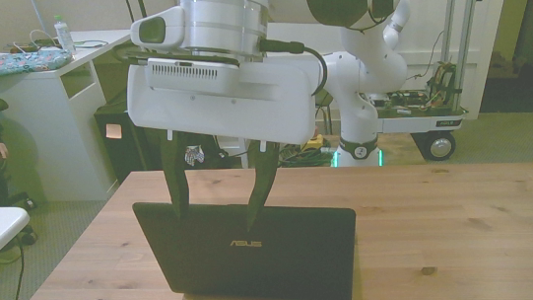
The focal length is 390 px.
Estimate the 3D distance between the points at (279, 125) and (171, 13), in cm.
14.0
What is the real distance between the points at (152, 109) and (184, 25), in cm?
9.6
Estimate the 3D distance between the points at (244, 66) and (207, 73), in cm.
4.0
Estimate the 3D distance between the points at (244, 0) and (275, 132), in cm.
11.8
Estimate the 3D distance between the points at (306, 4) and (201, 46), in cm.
13.0
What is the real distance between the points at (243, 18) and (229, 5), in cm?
1.6
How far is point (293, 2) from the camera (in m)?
0.406
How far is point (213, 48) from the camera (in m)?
0.345
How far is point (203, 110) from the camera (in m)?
0.385
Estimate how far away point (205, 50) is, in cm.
35.5
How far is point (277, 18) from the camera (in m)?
0.437
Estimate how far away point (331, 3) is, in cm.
39.0
